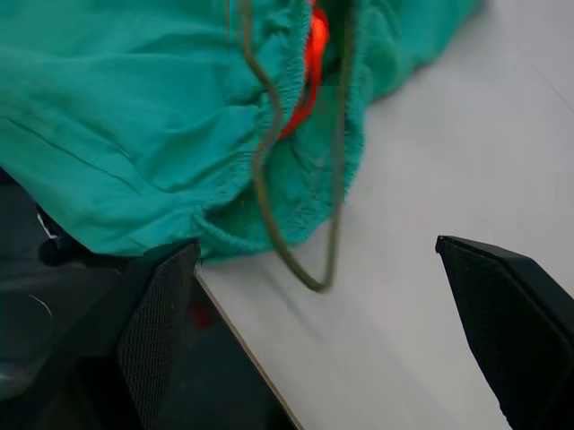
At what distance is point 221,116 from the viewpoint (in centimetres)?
20.7

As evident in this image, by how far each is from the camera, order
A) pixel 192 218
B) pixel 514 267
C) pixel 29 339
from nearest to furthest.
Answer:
pixel 514 267, pixel 192 218, pixel 29 339

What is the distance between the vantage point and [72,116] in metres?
0.198

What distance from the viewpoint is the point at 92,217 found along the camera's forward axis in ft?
0.609

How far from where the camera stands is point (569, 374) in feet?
0.186

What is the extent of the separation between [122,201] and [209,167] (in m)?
0.050

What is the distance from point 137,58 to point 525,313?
8.92 inches

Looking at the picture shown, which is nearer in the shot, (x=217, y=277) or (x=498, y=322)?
(x=498, y=322)

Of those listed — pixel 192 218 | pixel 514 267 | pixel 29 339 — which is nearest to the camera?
pixel 514 267

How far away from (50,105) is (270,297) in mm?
164

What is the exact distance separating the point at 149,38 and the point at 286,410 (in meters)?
0.238

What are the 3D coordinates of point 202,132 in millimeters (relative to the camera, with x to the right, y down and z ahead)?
(-46, -48, 205)

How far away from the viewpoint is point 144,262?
3.15 inches

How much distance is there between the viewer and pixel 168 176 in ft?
0.658

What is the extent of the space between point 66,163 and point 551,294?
218mm

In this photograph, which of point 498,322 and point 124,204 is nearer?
point 498,322

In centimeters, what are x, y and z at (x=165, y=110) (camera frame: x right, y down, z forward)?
(-6.9, -6.1, 20.8)

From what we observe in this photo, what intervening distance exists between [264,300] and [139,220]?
0.080 m

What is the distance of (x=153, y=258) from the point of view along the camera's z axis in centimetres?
8.2

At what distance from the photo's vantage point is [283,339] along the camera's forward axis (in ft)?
0.639

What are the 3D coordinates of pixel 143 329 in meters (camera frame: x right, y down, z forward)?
(-0.026, 0.022, 0.065)

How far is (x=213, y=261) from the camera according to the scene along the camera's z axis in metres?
0.197

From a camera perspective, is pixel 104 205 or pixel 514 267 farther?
pixel 104 205
